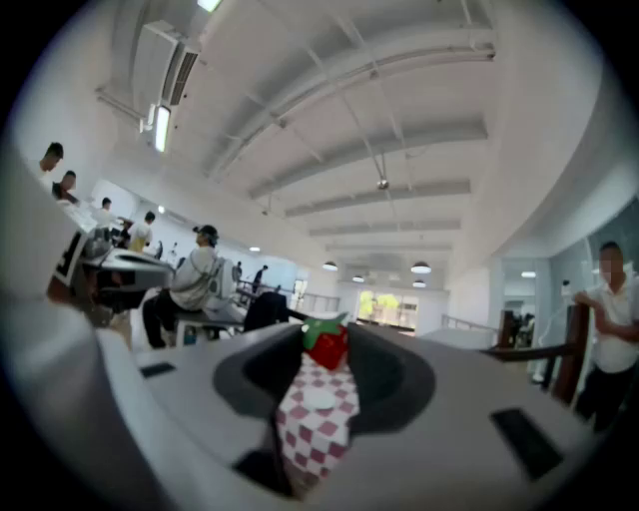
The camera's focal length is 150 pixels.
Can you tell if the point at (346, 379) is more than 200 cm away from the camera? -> no
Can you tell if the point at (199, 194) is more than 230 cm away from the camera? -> yes
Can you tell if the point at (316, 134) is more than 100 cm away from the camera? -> yes
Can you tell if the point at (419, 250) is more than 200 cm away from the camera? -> yes
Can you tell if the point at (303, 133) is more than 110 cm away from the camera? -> yes
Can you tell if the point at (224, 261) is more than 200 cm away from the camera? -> no
